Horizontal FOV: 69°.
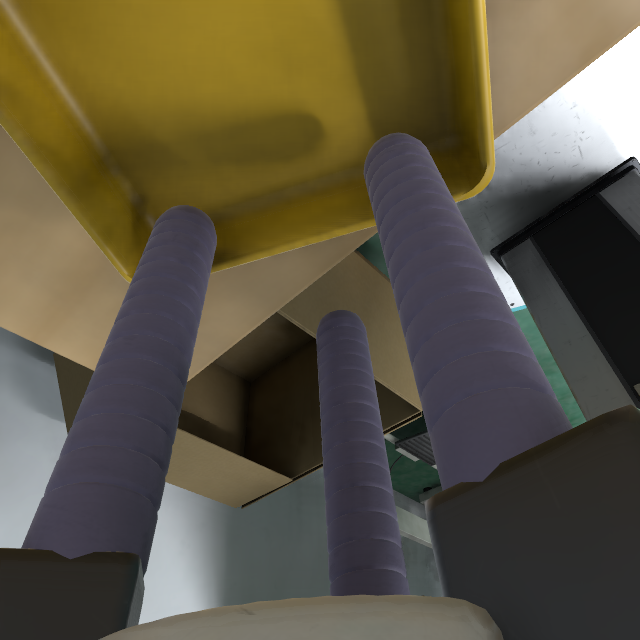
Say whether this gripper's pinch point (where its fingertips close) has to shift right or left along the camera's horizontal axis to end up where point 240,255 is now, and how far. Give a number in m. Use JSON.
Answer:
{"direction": "left", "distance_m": 0.020}

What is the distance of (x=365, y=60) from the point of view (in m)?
0.124

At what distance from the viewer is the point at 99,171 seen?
13.6 cm

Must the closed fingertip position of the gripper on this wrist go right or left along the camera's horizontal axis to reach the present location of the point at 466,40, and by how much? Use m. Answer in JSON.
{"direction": "right", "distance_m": 0.037}

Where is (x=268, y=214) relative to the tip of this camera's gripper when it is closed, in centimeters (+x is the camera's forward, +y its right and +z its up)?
(0.8, -1.3, 0.9)

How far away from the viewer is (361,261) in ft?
3.032

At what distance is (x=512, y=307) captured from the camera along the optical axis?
974 millimetres

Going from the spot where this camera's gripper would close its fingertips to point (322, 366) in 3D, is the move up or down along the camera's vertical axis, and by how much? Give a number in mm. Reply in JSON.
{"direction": "down", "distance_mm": 38}

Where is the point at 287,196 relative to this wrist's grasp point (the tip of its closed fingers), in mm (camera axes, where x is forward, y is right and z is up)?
(11, -7, 16)

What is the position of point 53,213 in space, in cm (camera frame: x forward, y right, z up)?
(18.9, -10.9, 4.4)

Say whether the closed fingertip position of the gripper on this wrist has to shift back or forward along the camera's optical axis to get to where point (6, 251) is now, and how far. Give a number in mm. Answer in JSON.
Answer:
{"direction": "forward", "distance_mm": 63}

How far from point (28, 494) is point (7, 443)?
126 millimetres

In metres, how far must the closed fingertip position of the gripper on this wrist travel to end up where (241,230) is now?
0.022

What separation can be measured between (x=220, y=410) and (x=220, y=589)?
1.546ft

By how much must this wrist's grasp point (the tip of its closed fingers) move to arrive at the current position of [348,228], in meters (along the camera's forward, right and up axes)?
(-0.010, 0.012, 0.001)

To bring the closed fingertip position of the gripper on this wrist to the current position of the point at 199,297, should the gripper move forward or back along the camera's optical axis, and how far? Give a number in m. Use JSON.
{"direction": "back", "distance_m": 0.033}

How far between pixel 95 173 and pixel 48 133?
0.67 inches

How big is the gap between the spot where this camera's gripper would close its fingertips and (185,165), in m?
0.045

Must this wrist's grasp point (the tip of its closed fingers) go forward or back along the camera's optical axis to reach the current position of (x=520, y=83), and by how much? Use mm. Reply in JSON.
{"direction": "forward", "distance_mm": 21}

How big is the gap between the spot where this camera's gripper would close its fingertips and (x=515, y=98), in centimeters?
9.4
